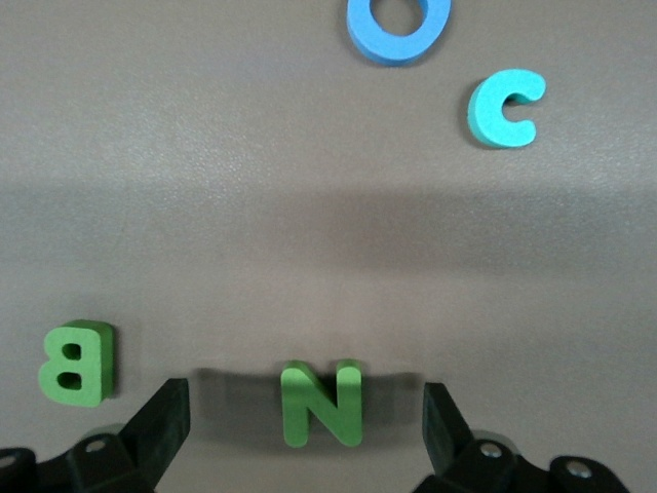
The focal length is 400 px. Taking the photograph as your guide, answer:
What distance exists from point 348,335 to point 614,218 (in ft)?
0.344

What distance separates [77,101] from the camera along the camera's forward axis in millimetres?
141

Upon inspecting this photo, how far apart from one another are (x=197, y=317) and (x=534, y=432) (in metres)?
0.138

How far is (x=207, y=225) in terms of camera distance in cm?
14.6

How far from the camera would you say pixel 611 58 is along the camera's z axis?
0.440 ft

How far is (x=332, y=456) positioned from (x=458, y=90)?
14.6 centimetres

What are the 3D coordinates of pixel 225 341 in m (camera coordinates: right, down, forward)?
(-0.041, 0.035, 0.152)

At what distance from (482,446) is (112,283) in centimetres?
13.8

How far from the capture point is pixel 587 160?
13.9 cm

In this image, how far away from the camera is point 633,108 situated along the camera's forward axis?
0.136 metres

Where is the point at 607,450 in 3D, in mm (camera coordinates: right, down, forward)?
(107, 78, 154)

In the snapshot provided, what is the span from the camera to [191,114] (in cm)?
14.1

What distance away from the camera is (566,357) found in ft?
0.489

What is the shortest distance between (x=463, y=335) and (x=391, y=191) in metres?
0.060

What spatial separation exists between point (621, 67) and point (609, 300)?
3.21 inches

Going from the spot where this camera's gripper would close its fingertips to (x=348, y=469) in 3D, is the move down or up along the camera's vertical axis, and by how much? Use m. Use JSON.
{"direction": "down", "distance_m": 0.025}

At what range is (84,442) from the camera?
0.104 meters

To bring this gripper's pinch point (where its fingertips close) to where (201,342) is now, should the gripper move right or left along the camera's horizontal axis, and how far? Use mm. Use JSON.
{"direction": "left", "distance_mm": 40}

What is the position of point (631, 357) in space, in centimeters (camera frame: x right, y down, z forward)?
(11.3, 4.0, 14.8)

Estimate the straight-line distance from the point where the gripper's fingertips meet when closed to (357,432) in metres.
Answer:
0.027

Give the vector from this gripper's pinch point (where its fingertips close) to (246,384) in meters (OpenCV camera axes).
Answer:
(-0.023, -0.010, -0.010)

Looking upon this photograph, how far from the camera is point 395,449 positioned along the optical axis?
0.157 metres
